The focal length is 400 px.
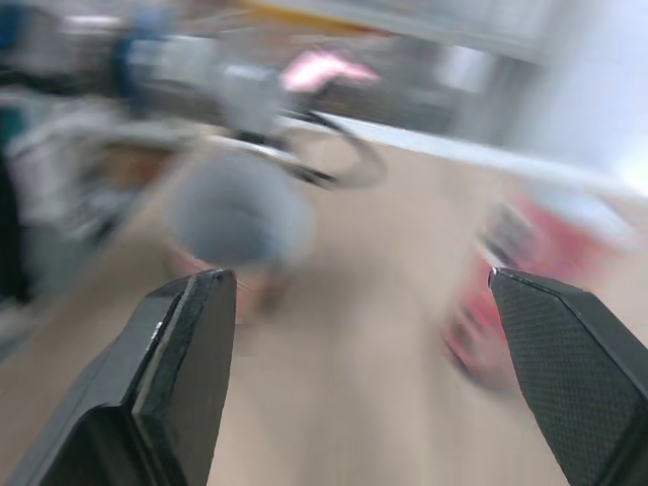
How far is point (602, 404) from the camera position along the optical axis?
0.06 metres

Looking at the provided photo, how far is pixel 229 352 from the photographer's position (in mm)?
92

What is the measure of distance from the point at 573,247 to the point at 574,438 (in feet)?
0.62

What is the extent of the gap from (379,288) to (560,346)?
29.1cm

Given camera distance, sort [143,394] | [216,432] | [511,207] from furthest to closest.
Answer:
[511,207] > [216,432] > [143,394]

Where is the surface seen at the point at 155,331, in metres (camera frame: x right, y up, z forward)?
(-0.029, -0.014, 0.066)

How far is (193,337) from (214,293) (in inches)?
0.60

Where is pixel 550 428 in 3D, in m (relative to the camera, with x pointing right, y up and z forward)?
(0.044, -0.036, 0.077)

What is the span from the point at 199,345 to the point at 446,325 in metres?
0.30

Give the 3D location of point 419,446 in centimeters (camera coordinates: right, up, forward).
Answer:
(5.9, -12.6, 24.8)

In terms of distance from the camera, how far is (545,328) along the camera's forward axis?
0.260 ft

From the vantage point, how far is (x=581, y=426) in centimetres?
6.8

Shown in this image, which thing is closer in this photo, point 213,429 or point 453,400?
point 213,429

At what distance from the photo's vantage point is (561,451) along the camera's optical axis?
74 mm

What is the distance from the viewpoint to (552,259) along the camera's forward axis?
0.24m

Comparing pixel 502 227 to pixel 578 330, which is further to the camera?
pixel 502 227

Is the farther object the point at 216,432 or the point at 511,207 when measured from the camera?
the point at 511,207

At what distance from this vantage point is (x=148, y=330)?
0.07 m

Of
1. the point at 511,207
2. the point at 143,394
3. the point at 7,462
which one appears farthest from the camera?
the point at 511,207

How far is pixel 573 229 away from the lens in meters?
0.23

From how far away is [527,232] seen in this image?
0.25 metres

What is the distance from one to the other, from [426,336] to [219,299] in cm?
27.3

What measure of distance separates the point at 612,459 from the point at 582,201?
244 millimetres
